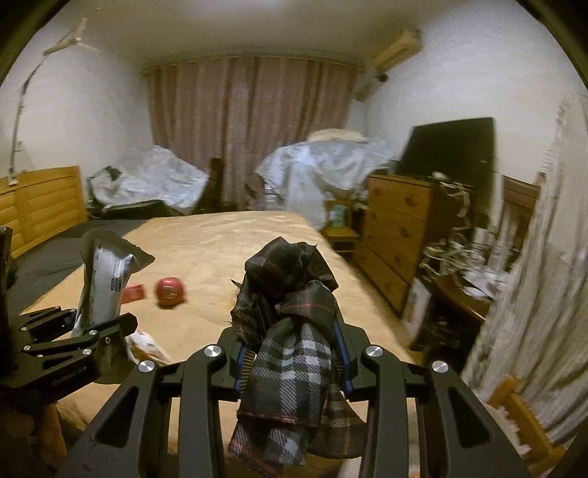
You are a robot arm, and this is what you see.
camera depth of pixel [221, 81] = 206 cm
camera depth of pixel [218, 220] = 128 cm
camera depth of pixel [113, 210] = 139 cm
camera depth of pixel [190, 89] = 203 cm
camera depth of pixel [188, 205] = 192 cm
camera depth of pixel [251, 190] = 256 cm
